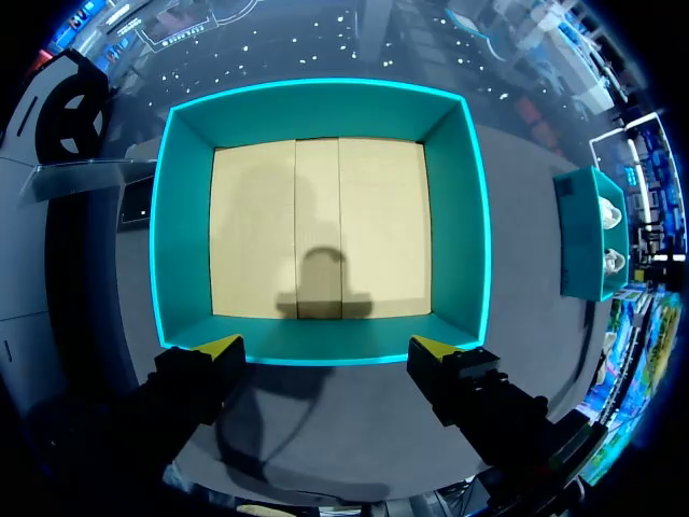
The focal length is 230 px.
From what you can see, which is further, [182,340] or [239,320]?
[239,320]

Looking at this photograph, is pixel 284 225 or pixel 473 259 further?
pixel 284 225

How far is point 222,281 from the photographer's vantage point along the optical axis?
32.7 cm

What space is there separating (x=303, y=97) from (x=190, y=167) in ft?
0.595

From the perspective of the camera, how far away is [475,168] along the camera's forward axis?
0.206 m

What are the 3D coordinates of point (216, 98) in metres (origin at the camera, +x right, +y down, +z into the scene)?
(-0.141, -0.187, 0.192)

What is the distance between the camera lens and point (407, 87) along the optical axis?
20.0 centimetres

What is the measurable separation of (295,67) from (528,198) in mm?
549

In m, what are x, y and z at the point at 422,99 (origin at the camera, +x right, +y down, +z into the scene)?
(0.105, -0.193, 0.215)

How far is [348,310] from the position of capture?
1.092 ft

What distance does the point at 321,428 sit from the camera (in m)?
0.341

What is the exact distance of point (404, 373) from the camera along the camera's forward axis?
343 millimetres

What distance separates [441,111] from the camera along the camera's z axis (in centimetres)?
23.4

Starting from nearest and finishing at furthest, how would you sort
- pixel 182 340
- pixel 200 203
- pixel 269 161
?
pixel 182 340 → pixel 200 203 → pixel 269 161

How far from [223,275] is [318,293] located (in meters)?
0.153

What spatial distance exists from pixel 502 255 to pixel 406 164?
0.248 m

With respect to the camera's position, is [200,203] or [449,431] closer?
[200,203]

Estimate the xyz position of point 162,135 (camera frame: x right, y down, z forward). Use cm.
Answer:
(-36.7, -25.7, 32.0)

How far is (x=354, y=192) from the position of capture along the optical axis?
1.087ft

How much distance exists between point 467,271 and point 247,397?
411mm

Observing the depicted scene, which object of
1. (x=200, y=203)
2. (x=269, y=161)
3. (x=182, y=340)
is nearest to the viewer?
(x=182, y=340)

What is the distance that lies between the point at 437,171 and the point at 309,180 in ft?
0.635

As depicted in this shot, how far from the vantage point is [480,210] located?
0.679 ft
